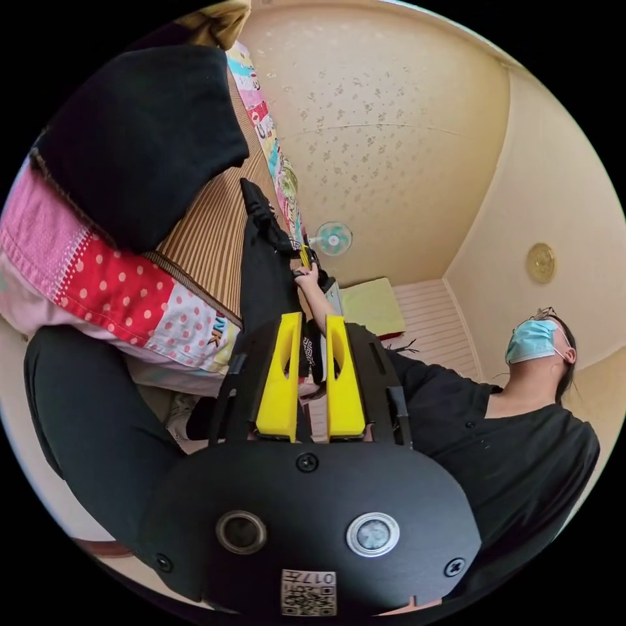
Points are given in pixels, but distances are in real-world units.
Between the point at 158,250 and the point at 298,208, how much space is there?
1.793 m

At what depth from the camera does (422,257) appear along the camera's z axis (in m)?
2.501

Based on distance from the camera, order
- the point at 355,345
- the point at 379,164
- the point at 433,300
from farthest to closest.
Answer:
the point at 433,300
the point at 379,164
the point at 355,345

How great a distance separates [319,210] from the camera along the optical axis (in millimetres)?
1693

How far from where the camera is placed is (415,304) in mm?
2967

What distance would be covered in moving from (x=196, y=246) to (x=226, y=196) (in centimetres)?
17.6

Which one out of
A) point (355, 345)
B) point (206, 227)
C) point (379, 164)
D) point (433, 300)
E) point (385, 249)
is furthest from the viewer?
point (433, 300)

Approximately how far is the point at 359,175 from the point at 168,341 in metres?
1.885

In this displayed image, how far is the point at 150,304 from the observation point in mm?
139

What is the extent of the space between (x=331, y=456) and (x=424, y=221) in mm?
2607

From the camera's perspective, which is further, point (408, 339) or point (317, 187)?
point (408, 339)

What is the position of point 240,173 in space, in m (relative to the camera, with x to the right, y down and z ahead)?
(-0.195, -0.381, 0.372)

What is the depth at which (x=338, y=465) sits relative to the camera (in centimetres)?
4.5

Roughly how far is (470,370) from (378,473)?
140.91 inches

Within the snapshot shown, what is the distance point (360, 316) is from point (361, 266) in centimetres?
73.5

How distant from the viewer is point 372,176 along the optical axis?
1.376 metres

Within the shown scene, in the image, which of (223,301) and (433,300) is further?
(433,300)

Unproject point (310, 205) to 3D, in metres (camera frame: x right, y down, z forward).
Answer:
(-0.037, -1.111, 1.626)

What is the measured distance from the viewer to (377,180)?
1.420 metres

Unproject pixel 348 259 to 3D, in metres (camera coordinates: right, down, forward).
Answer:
(0.466, -0.801, 2.426)

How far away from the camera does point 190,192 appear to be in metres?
0.127

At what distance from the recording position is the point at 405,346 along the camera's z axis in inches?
103.97

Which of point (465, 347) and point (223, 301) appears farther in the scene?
point (465, 347)
